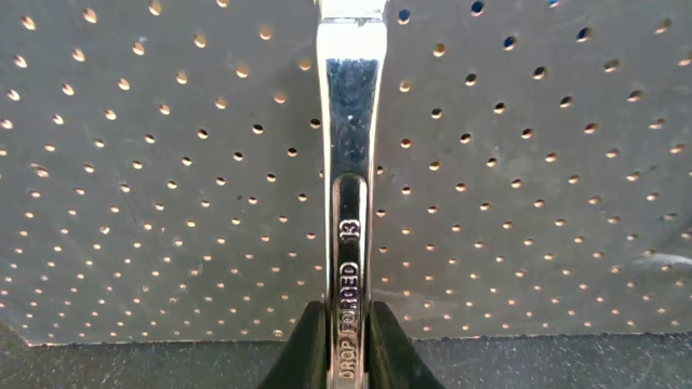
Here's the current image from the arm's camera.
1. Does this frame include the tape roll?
No
